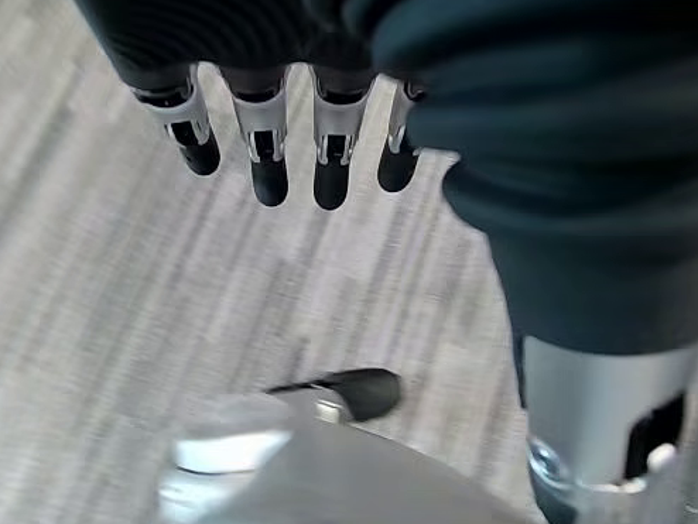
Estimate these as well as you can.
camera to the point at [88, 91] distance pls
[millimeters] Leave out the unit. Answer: 649
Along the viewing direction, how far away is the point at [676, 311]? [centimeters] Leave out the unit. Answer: 6.0
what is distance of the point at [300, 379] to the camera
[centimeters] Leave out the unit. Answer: 53.2
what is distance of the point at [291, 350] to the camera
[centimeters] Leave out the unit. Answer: 54.2
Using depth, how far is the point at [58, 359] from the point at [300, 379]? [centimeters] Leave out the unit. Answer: 30.3
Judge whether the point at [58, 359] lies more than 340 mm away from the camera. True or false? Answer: True
